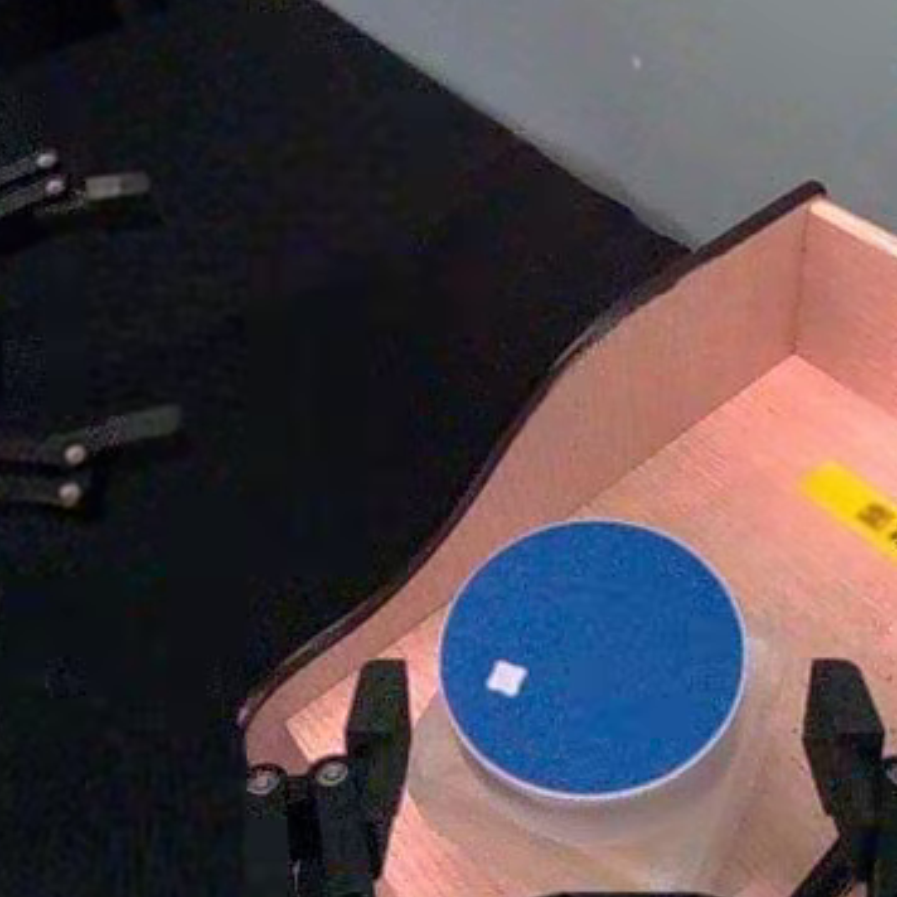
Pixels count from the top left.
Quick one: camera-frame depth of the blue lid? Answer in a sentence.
It's roughly 16.7 cm from the lens.

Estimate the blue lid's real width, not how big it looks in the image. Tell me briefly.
Around 5.1 cm, I'd say.

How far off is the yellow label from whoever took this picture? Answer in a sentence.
I'd estimate 24.6 cm.

